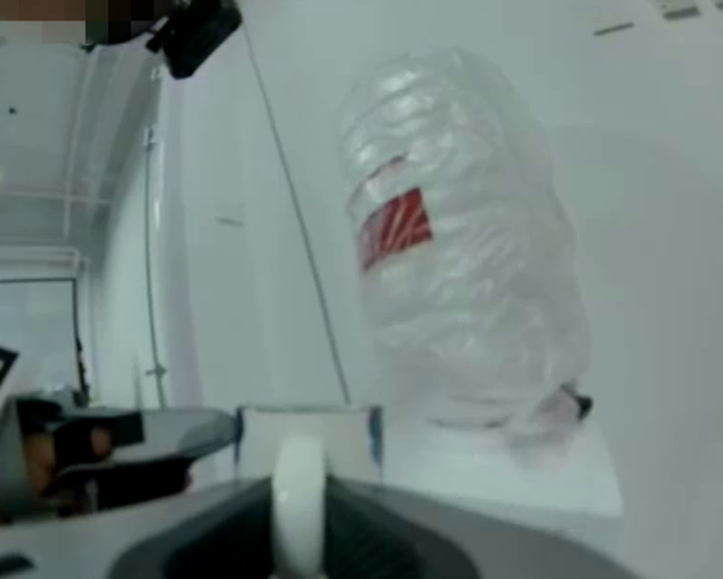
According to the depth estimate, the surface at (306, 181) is 70 centimeters from the camera.
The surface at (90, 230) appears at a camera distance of 276 centimeters.
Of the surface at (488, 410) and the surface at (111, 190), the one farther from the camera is the surface at (111, 190).
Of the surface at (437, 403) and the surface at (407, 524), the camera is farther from the surface at (437, 403).
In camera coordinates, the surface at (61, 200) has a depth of 217 centimeters.
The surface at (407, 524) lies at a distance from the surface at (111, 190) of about 398 centimeters.
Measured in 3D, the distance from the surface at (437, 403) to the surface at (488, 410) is 5 centimeters.
